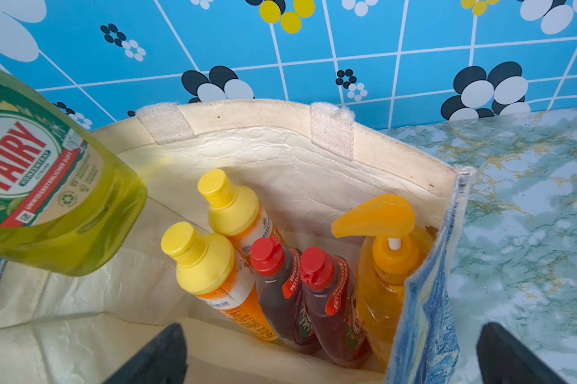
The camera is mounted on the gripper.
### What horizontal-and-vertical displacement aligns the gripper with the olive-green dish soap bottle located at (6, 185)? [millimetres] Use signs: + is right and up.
-184, +2

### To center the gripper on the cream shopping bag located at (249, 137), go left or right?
left

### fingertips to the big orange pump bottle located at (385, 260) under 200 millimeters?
Yep

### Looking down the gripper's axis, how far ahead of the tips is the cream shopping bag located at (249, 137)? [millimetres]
195

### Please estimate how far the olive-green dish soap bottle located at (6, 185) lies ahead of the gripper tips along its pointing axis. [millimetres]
87

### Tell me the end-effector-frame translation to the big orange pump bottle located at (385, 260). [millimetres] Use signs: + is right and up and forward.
+44, -68, +110

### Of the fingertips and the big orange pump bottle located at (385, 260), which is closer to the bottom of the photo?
The fingertips

